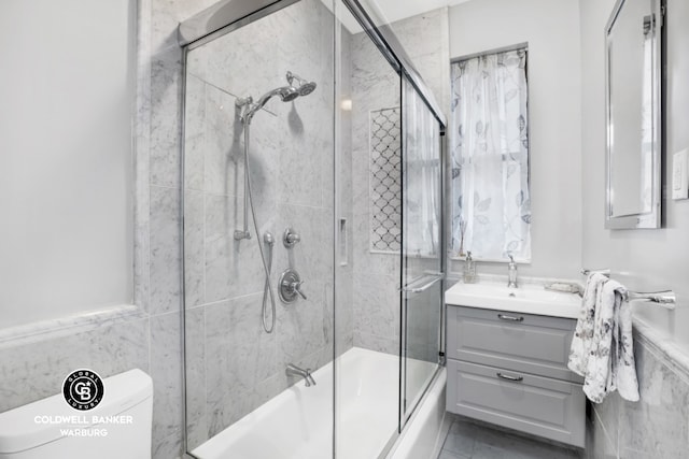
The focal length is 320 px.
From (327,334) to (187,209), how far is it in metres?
0.72

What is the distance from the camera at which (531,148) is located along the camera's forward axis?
2150 millimetres

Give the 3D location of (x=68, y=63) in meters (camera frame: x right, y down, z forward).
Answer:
(-0.79, -0.48, 0.91)

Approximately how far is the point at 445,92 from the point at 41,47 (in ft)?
7.44

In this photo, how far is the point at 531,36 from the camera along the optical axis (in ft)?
7.03

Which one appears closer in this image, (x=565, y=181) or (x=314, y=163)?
(x=314, y=163)

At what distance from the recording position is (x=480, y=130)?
2.26 m

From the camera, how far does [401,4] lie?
234 cm

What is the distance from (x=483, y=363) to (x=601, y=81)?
5.35 ft

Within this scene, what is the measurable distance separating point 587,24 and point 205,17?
2.13 metres

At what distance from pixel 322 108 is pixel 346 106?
0.62 feet

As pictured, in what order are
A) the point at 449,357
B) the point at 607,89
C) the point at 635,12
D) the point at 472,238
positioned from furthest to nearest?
the point at 472,238 → the point at 449,357 → the point at 607,89 → the point at 635,12

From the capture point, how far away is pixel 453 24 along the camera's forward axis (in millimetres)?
2371

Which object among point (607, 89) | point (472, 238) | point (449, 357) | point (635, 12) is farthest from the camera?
point (472, 238)

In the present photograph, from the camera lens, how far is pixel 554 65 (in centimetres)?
209

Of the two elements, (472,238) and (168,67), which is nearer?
(168,67)

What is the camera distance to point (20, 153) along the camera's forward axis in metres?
0.82

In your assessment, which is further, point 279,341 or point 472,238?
point 472,238

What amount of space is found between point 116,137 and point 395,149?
4.20 ft

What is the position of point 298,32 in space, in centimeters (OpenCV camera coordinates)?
(-17, -74, 119)

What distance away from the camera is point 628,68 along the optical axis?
4.03ft

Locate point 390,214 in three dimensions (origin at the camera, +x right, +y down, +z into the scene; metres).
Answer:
(0.28, -0.09, 1.94)

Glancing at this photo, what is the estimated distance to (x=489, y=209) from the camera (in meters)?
2.23
